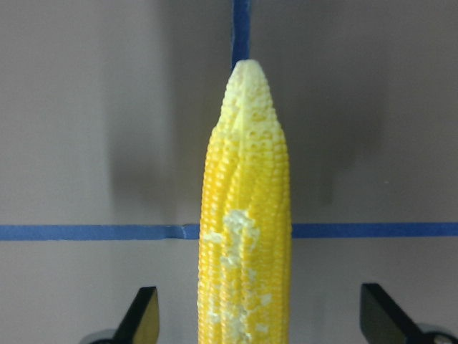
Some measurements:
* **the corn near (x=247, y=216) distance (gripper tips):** 40 mm
